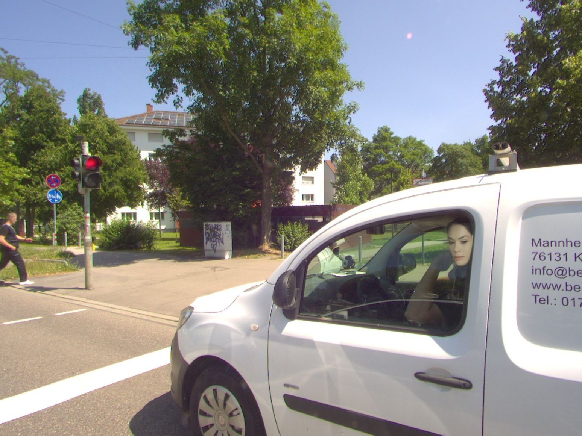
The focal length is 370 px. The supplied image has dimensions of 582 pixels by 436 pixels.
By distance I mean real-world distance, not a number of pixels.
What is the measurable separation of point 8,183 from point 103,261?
9346mm

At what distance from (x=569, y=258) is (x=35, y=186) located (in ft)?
121

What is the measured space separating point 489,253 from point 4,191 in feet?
76.7

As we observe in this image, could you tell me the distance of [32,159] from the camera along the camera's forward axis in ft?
112

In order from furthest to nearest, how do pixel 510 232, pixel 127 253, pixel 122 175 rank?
pixel 122 175 > pixel 127 253 > pixel 510 232

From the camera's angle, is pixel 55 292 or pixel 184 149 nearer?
pixel 55 292

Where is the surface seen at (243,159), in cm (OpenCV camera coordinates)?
(-224, -269, 1775)

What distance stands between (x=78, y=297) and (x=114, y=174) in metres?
24.3

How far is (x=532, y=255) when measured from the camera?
56.9 inches

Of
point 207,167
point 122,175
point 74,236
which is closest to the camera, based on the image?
point 207,167

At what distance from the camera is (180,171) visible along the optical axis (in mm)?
17280

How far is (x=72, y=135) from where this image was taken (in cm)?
3065

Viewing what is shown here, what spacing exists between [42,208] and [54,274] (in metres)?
22.9

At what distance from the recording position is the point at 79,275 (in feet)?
35.6

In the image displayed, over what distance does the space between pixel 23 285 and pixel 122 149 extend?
23.8m

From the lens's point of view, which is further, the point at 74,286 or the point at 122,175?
the point at 122,175

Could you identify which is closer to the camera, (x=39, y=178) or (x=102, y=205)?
(x=102, y=205)

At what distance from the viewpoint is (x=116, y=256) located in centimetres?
1595

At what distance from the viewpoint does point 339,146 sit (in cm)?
1890

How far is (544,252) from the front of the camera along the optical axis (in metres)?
1.43

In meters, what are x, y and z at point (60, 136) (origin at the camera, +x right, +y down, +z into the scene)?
(-21.51, -7.34, 35.73)

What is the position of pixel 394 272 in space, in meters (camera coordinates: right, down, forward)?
(0.93, 0.47, 3.25)

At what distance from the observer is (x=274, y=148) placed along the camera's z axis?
51.1ft
